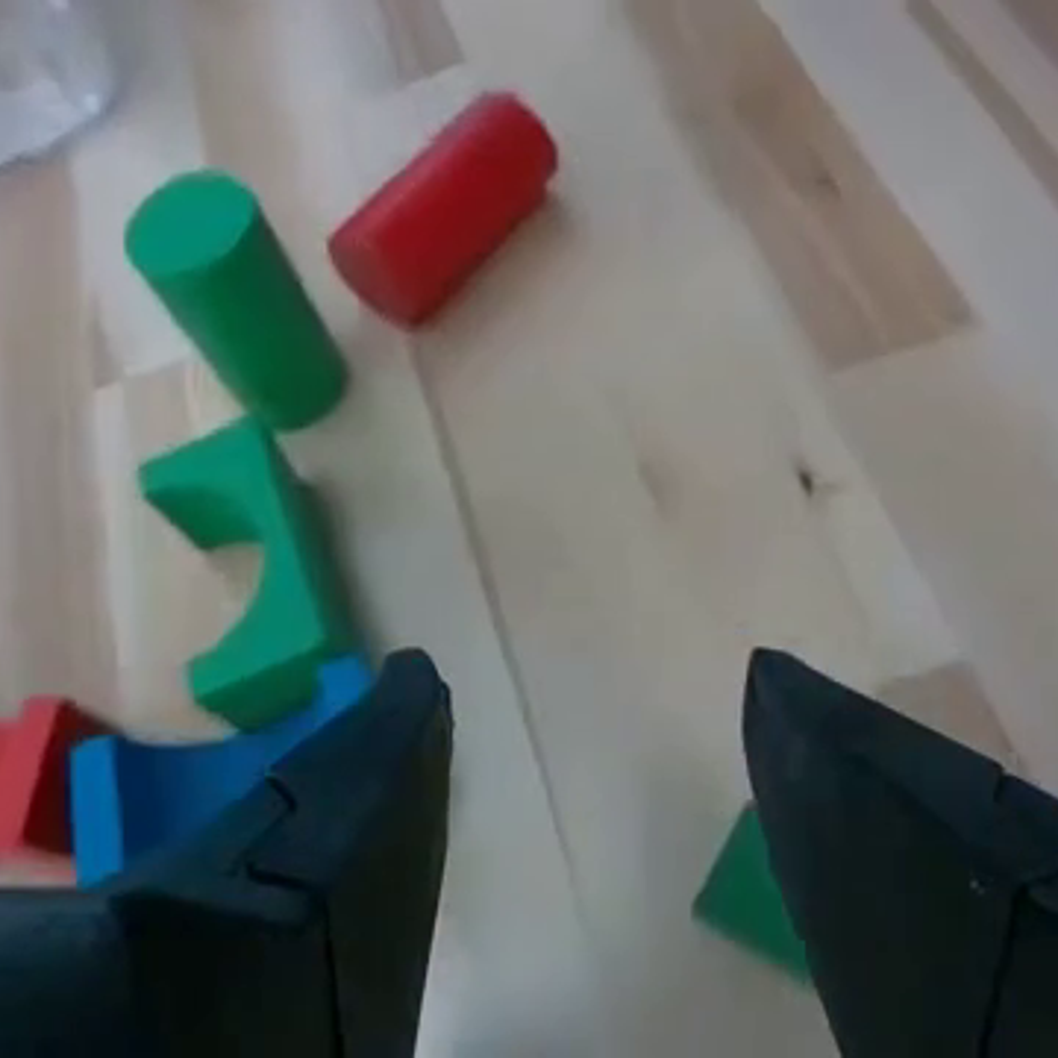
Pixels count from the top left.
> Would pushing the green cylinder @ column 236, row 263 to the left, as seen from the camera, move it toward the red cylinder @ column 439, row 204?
no
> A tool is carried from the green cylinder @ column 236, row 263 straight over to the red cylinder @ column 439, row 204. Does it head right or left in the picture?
right
